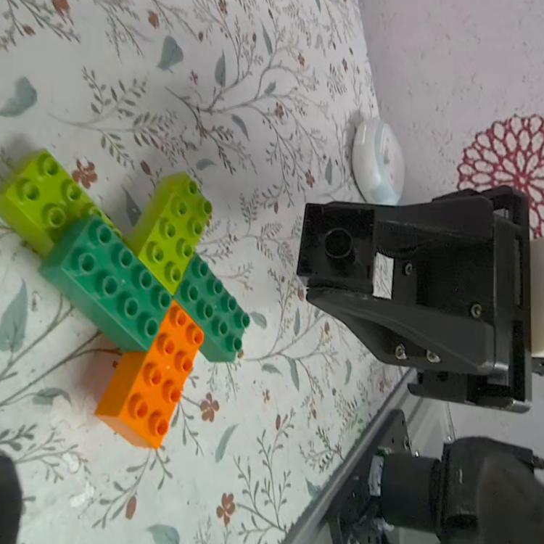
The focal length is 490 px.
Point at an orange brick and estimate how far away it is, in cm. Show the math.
Position in the image: (142, 396)
Endpoints: (121, 358), (183, 388)
Apparent span = √((183 − 121)² + (388 − 358)²) = 69 px
Physical span ≈ 3.6 cm
Distance = focal length × physical span ÷ apparent span = 490 × 3.6 ÷ 69 = 25.6 cm
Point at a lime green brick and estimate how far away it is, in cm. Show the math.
Position in the image: (176, 215)
Endpoints: (144, 212), (197, 243)
Apparent span = √((197 − 144)² + (243 − 212)²) = 61 px
Physical span ≈ 3.5 cm
Distance = focal length × physical span ÷ apparent span = 490 × 3.5 ÷ 61 = 28.1 cm
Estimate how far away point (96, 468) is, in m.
0.256
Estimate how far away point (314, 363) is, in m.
0.449
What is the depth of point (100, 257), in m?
0.237
